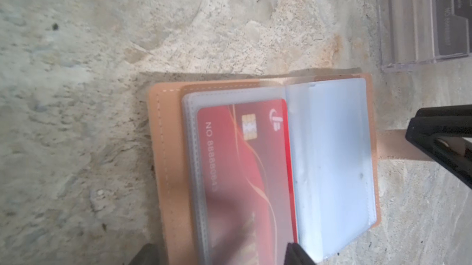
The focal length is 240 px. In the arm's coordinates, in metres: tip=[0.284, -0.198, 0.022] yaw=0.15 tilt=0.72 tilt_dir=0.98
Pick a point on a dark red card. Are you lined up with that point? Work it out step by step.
Dark red card: pixel (244, 141)
Spot straight below the gripper: (219, 253)
Gap right in the image ≈ 0.012 m
Gap up in the image ≈ 0.042 m
Image right, in the arm's axes = (cos(yaw), sin(yaw)) = (cos(0.15), sin(0.15)) = (0.989, 0.149)
Image up, in the arm's axes = (-sin(yaw), cos(yaw)) = (-0.149, 0.989)
Move = gap right · image right + gap up · image up = 0.012 · (0.989, 0.149) + 0.042 · (-0.149, 0.989) = (0.006, 0.043) m
Goal = tip + move = (0.284, -0.198) + (0.006, 0.043) = (0.290, -0.155) m
Distance to move = √(0.006² + 0.043²) = 0.043 m
Lined up (within 0.02 m)? 0.043 ≥ 0.02, so no
